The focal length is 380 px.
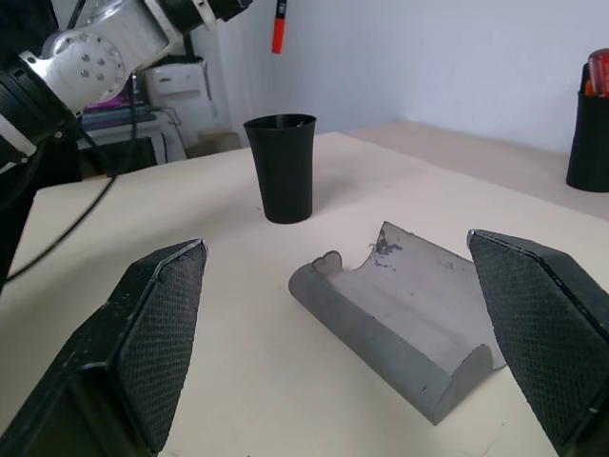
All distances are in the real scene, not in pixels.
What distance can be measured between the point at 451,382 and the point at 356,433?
0.192 ft

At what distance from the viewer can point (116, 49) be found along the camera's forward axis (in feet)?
0.972

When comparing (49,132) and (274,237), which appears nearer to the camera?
(49,132)

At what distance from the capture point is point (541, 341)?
0.071 meters

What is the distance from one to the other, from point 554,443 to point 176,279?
7.8 cm

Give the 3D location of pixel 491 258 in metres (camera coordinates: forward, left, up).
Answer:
(0.090, -0.046, -0.007)

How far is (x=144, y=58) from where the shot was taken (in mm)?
312

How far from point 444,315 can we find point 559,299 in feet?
0.747

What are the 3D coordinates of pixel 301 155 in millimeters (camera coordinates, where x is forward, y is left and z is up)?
(408, -1, 78)

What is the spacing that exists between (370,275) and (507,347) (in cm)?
25.1

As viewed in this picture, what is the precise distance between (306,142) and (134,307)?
1.184 feet

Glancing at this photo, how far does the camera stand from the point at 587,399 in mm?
60

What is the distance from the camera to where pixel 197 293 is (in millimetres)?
93

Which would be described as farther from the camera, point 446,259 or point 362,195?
point 362,195

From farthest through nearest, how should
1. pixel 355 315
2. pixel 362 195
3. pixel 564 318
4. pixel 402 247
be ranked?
pixel 362 195, pixel 402 247, pixel 355 315, pixel 564 318

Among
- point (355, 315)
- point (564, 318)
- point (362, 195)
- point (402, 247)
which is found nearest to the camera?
point (564, 318)

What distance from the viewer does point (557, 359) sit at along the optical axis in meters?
0.067

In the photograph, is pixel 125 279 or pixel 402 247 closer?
pixel 125 279

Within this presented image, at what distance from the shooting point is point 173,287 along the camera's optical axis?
0.253 ft

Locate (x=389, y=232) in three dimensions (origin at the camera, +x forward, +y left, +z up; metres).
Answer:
(0.344, -0.081, -0.004)

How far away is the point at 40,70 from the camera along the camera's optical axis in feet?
0.903

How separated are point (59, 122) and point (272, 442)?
279 millimetres

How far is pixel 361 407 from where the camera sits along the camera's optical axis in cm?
21.8
